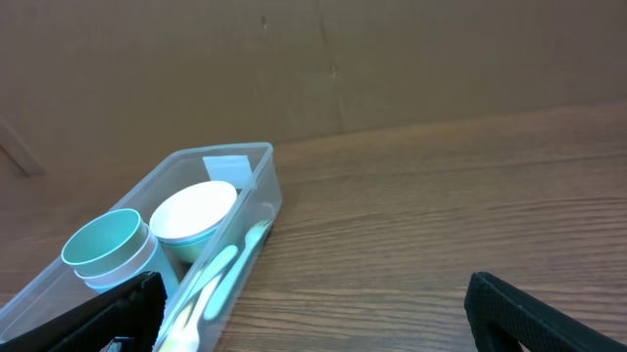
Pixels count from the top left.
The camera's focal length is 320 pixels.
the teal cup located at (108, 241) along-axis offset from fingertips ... 8 in.
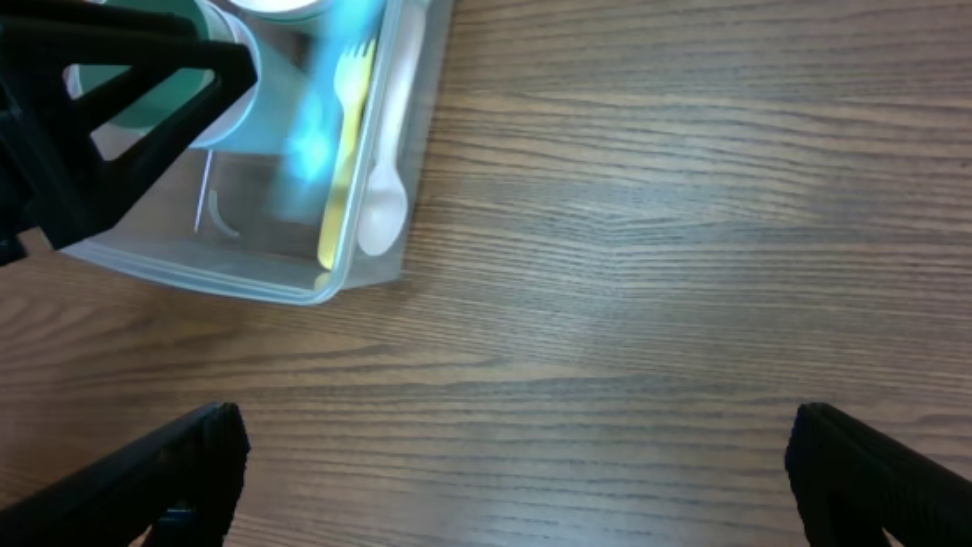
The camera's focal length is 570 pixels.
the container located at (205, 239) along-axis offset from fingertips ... 11 in.
